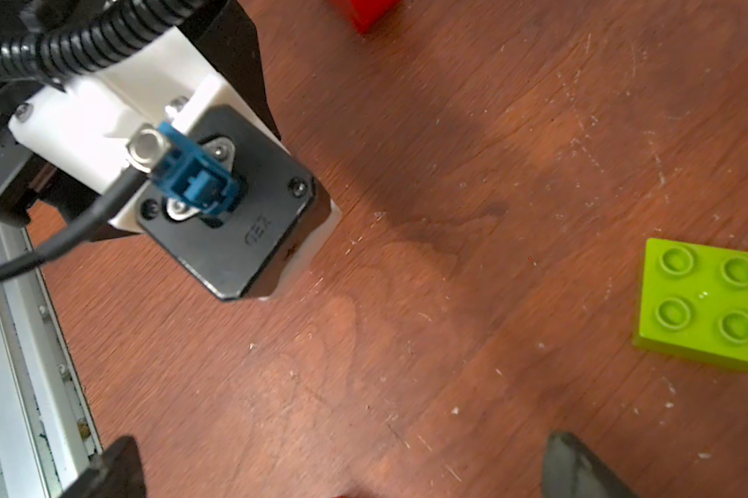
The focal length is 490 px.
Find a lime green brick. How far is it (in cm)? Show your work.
Pixel: (704, 283)
Edge pixels: (697, 359), (713, 248)
Size in pixels = sqrt((713 - 697)^2 + (359 - 248)^2) = 112 px
Physical size: about 3.3 cm
Depth = focal length * physical size / size in pixels = 490 * 3.3 / 112 = 14.4 cm
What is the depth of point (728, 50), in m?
0.192
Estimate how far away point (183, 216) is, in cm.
11.2
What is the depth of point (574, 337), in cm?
17.4
